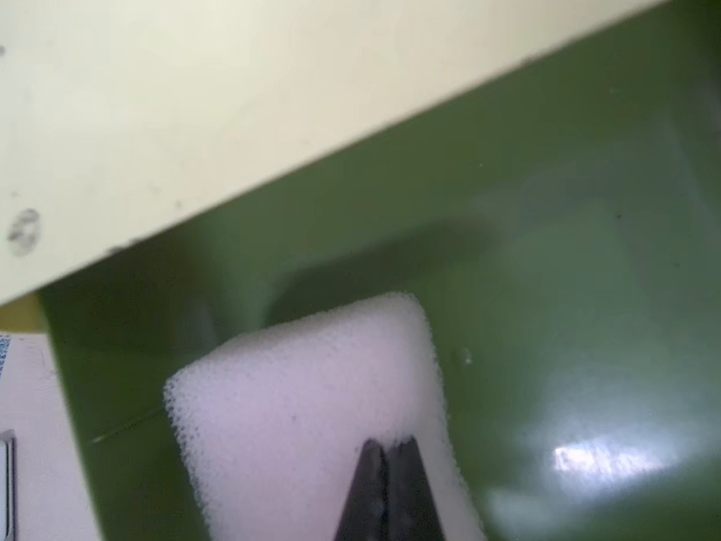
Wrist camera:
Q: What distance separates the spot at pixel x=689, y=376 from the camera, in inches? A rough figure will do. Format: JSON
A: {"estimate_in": 4}
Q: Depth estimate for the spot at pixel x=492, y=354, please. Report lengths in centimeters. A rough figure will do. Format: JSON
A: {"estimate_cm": 12}
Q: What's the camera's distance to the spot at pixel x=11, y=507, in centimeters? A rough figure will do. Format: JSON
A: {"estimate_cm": 38}
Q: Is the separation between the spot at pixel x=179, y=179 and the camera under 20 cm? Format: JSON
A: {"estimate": true}
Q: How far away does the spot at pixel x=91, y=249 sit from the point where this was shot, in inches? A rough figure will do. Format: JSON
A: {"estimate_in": 3}
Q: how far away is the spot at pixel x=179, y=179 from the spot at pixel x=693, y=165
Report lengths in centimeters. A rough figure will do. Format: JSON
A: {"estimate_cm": 12}
